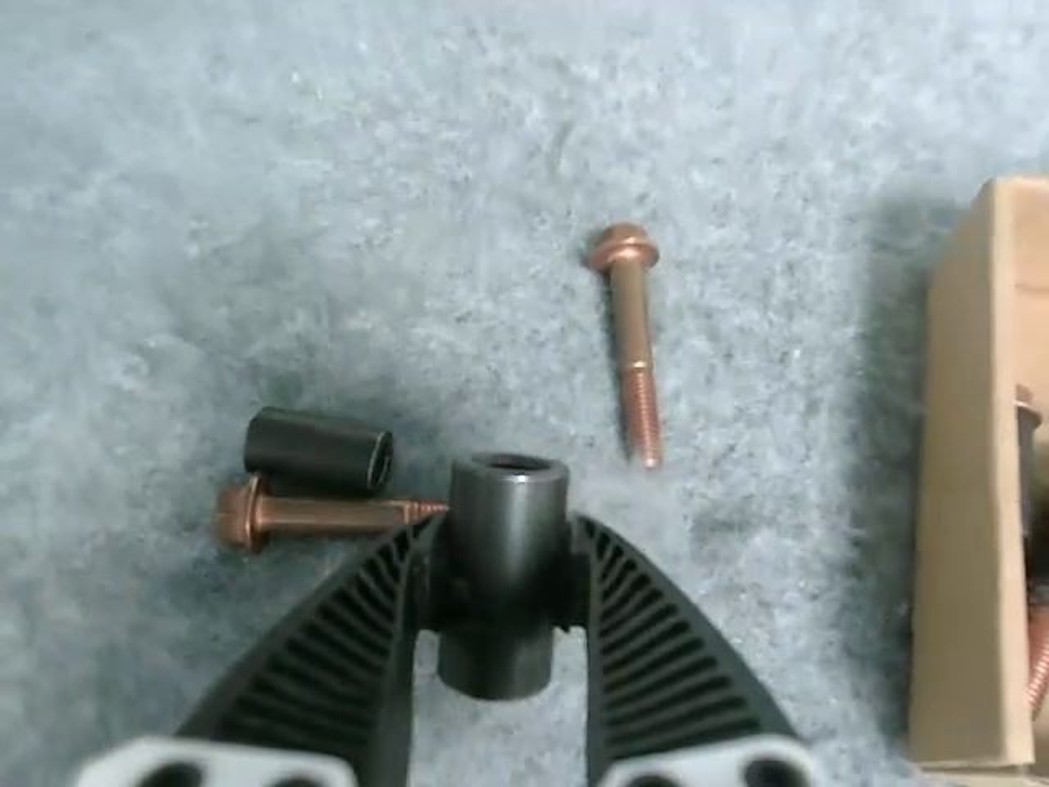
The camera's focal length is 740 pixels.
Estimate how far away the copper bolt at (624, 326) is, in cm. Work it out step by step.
Actual size: about 6.0 cm
Edges: (623, 223), (626, 428)
Size in the image = sqrt((626 - 623)^2 + (428 - 223)^2) = 205 px
Depth = focal length * actual size / size in the image = 740 * 6.0 / 205 = 21.7 cm
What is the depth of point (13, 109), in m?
0.24
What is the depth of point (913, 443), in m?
0.21
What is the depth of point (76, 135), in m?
0.24
